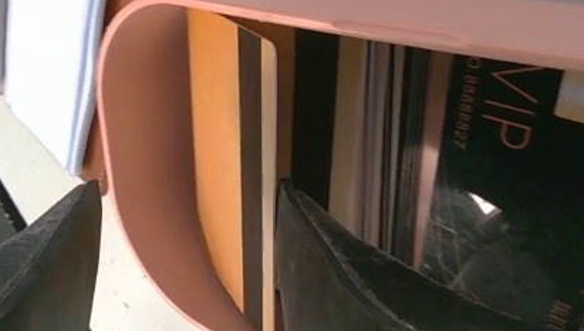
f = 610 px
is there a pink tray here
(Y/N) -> Y
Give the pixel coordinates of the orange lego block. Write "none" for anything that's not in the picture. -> none
